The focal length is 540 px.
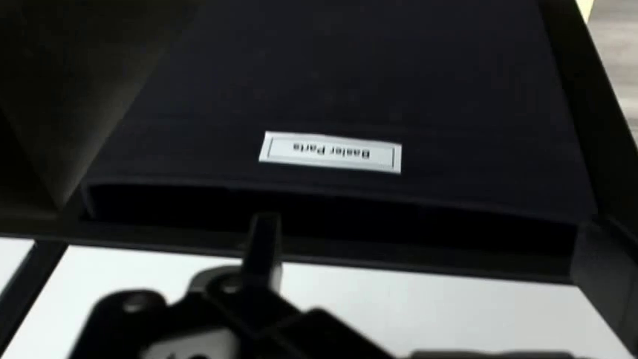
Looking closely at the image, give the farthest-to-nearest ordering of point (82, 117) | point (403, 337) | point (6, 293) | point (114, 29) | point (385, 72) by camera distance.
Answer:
point (82, 117) > point (114, 29) > point (385, 72) > point (6, 293) > point (403, 337)

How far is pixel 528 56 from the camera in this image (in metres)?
0.440

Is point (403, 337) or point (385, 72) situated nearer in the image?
point (403, 337)

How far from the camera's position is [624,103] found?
5.708 ft

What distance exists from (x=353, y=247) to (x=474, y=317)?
0.082 meters

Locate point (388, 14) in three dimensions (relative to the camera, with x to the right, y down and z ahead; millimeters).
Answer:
(64, -153, 504)

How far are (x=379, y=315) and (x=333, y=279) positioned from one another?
0.035 meters

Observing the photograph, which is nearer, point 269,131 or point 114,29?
point 269,131

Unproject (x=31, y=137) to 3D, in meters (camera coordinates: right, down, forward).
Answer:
(-0.413, -0.061, 0.790)

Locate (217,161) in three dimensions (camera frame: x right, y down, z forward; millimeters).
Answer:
(-66, -12, 354)

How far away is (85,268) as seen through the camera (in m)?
0.339

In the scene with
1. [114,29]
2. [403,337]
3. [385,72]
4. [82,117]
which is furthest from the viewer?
[82,117]

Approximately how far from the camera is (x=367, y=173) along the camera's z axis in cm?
34.1

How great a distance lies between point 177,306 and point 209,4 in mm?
470

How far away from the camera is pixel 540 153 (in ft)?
1.149

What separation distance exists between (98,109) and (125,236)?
17.60 inches

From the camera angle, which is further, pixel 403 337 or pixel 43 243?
pixel 43 243

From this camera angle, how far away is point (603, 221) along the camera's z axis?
149 millimetres

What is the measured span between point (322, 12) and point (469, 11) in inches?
5.34

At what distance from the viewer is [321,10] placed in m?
0.515

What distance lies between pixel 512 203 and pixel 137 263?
23.0 cm

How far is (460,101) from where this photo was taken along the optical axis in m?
0.397

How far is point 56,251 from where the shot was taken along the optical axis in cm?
34.8
